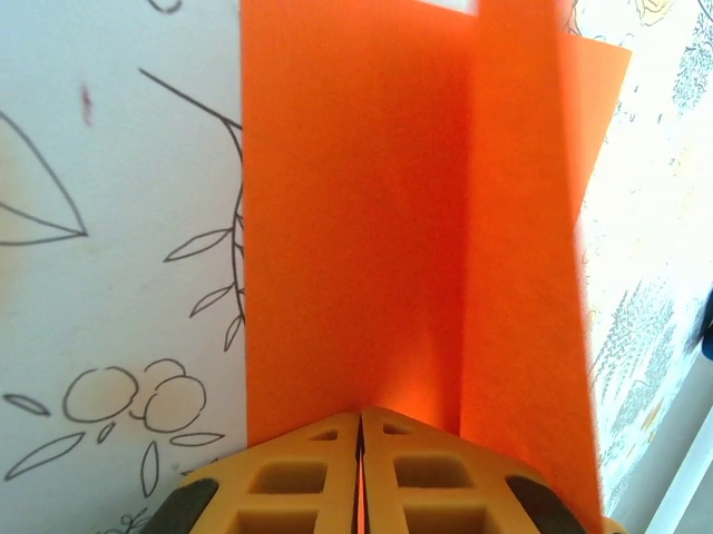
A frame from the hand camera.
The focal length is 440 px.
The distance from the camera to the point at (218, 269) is 0.059 m.
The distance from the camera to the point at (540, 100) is 0.070 m.
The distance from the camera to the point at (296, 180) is 0.061 m.
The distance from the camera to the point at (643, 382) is 0.338 m.
